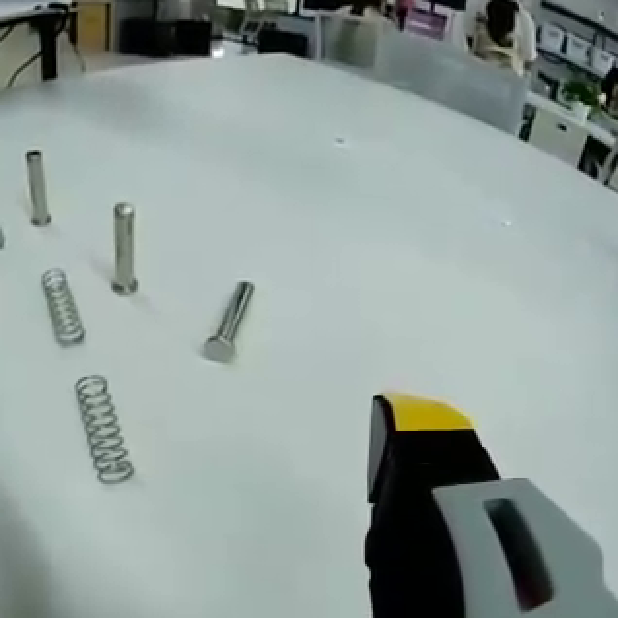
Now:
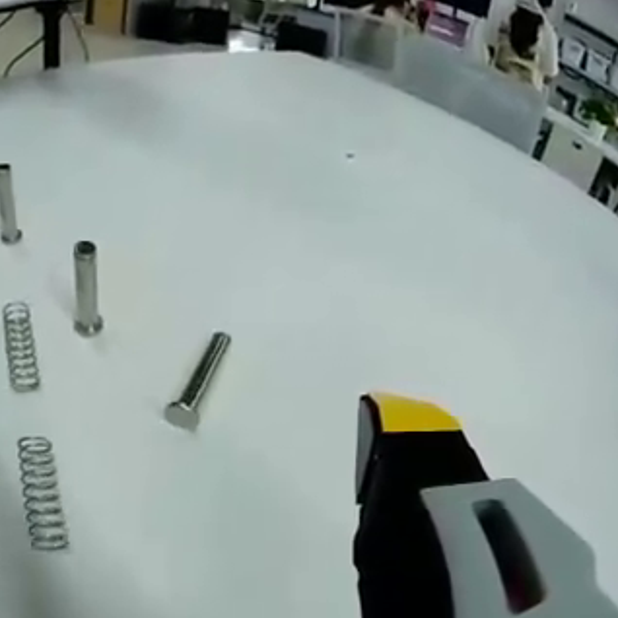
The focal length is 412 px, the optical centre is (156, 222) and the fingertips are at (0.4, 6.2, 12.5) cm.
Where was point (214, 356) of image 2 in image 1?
[241, 300]
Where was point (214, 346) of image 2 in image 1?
[241, 294]
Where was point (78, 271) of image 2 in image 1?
[117, 231]
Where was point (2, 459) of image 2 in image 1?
[57, 407]
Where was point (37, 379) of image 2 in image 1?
[81, 334]
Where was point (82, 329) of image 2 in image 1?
[119, 289]
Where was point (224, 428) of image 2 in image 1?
[258, 366]
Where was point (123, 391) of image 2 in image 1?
[163, 337]
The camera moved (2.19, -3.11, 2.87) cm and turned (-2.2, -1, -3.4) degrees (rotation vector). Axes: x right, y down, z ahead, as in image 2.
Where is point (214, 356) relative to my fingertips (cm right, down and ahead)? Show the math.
Match in image 1: (241, 300)
Lens distortion: small
Corrected for the turn = (241, 300) rotated by (2.2, 1, 3.4) degrees = (244, 289)
Shift in y = 289 - 356 = -67 px
Pixels from centre = 289 - 222 = 67 px
Depth = (focal length * move down - pixels from centre * move ahead) / shift = (412 * (-3.11) - 67 * 2.87) / (-67) = (-1281.32 - 192.29) / (-67) = -1473.61 / (-67) = 22.0 cm
Right of the camera ≈ 3.2 cm
Down from the camera ≈ 7.4 cm
Offset = (right, down, depth) - fingertips = (3.2, 7.4, 22.0) - (0.4, 6.2, 12.5) = (2.8, 1.2, 9.5) cm
If I closed now, would that point be between the fingertips? no
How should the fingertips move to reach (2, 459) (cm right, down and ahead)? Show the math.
Match in image 1: (57, 407)
Lens distortion: too large to triangulate
Estimated depth ≈ 15.9 cm
Right of the camera ≈ -7.1 cm
Down from the camera ≈ 11.0 cm
Offset = (right, down, depth) - fingertips = (-7.1, 11.0, 15.9) - (0.4, 6.2, 12.5) = (-7.5, 4.8, 3.4) cm
If I closed now, would that point be between the fingertips? no
